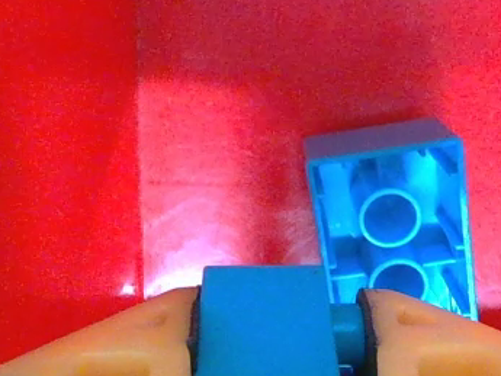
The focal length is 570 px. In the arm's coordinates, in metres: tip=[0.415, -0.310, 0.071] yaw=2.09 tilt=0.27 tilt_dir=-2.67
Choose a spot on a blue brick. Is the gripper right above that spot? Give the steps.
Blue brick: at (266, 359)
Going straight down, the gripper lands at: (277, 215)
Offset right in the image ≈ -0.002 m
Offset up in the image ≈ 0.008 m, ignoring height (the point only appears below the landing spot because of the viewpoint)
Image right, in the arm's axes = (cos(yaw), sin(yaw)) = (cos(2.09), sin(2.09)) = (-0.496, 0.868)
Image up, in the arm's axes = (-sin(yaw), cos(yaw)) = (-0.868, -0.496)
Move = offset right × image right + offset up × image up = -0.002 × (-0.496, 0.868) + 0.008 × (-0.868, -0.496) = (-0.006, -0.006) m
Goal = tip + move = (0.415, -0.310) + (-0.006, -0.006) = (0.409, -0.316) m
Length of the move = √((-0.006)² + (-0.006)²) = 0.008 m
Lined up (within 0.02 m)? 0.008 < 0.02, so yes
